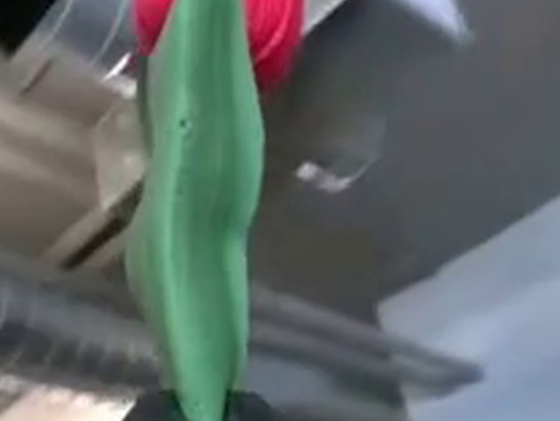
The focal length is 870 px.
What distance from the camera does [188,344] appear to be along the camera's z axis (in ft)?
0.32

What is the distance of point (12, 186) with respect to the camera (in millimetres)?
2555

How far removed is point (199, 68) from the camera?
0.10 meters

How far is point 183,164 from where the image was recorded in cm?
10.2

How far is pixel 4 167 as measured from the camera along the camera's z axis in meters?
2.49

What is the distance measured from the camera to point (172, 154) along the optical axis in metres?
0.10

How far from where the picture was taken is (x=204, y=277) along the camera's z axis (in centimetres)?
9.9
